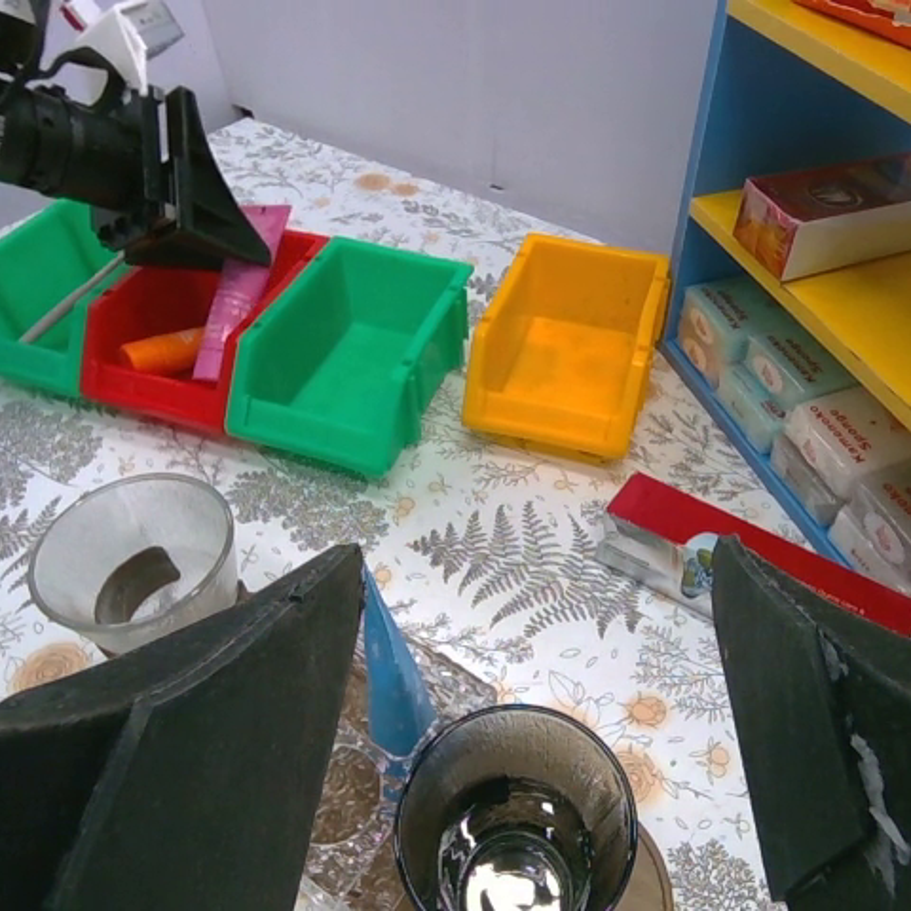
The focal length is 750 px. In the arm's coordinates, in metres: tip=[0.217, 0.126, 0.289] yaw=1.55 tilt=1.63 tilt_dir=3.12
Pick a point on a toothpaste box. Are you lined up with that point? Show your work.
Toothpaste box: pixel (805, 223)
Where the gripper would land if lowered straight down: (526, 852)
Offset right in the image ≈ 0.155 m
Offset up in the image ≈ 0.309 m
Image right, in the arm's axes = (cos(yaw), sin(yaw)) = (cos(1.55), sin(1.55)) = (0.021, 1.000)
Image up, in the arm's axes = (-sin(yaw), cos(yaw)) = (-1.000, 0.021)
Move = offset right × image right + offset up × image up = 0.155 × (0.021, 1.000) + 0.309 × (-1.000, 0.021) = (-0.306, 0.161) m
Goal = tip + move = (0.217, 0.126) + (-0.306, 0.161) = (-0.089, 0.287) m
Distance to move = √((-0.306)² + 0.161²) = 0.346 m
Lined up (within 0.02 m)? 0.346 ≥ 0.02, so no
